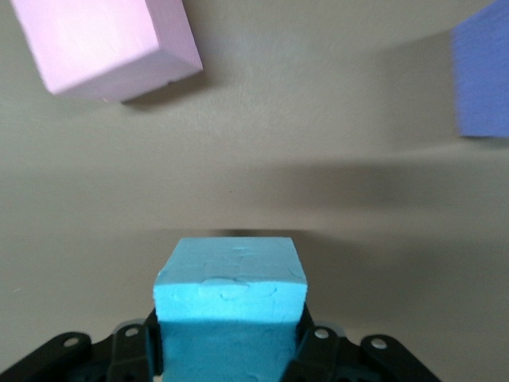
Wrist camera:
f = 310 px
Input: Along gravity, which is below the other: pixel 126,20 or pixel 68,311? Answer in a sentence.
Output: The one that's lower is pixel 68,311.
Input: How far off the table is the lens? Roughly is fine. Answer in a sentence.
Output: The camera is 21 centimeters above the table.
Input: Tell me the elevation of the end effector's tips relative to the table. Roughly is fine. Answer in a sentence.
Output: To bring its tips level with the table, the hand must descend 6 centimeters.
